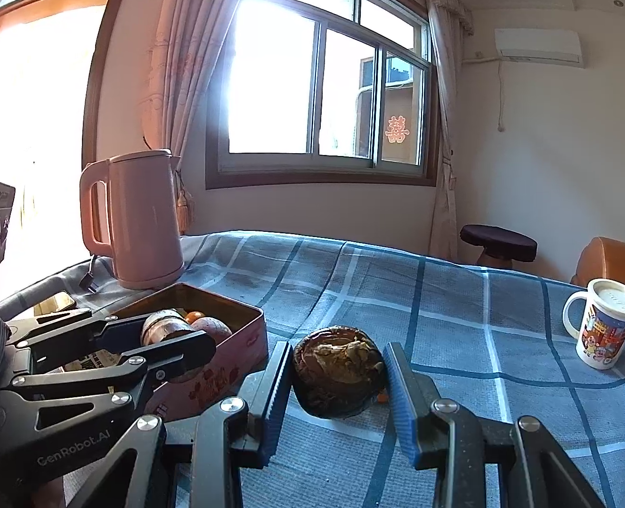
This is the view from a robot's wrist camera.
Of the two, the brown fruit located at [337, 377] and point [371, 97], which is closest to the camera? brown fruit located at [337, 377]
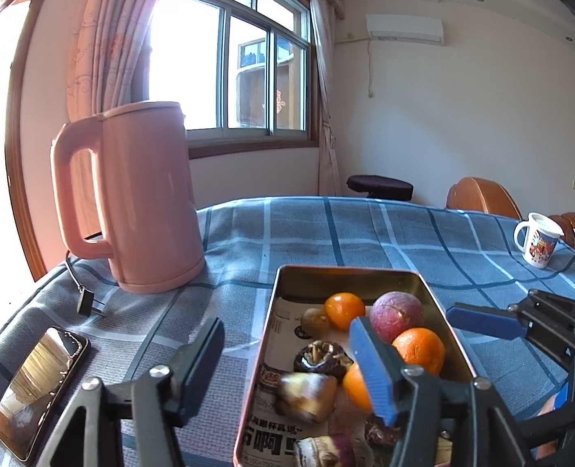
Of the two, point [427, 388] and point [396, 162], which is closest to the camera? point [427, 388]
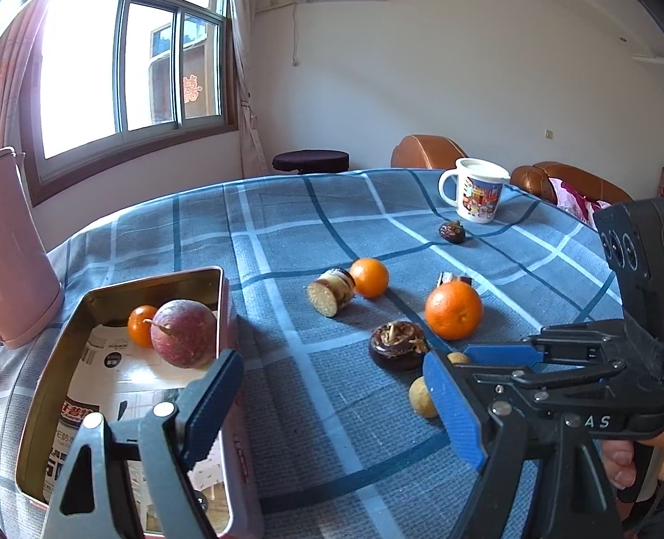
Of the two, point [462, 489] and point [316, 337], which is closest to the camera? point [462, 489]
